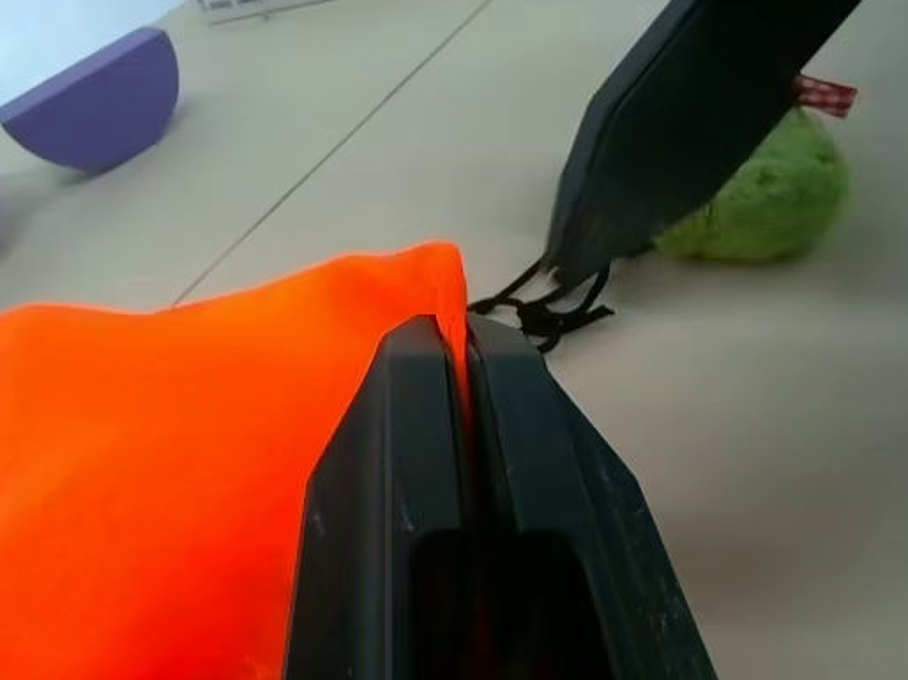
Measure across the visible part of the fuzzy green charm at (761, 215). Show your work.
Real size ≈ 3.6 cm
Edges: (716, 258), (834, 147)
Apparent size = √((834 - 716)² + (258 - 147)²) = 162 px
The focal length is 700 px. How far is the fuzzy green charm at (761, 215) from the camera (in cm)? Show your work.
Depth = focal length × real size / apparent size = 700 × 3.6 / 162 = 15.6 cm
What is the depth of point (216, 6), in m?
0.55
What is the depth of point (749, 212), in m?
0.17
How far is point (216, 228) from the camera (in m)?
0.29
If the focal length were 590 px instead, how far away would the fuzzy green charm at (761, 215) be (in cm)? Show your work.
Depth = focal length × real size / apparent size = 590 × 3.6 / 162 = 13.1 cm
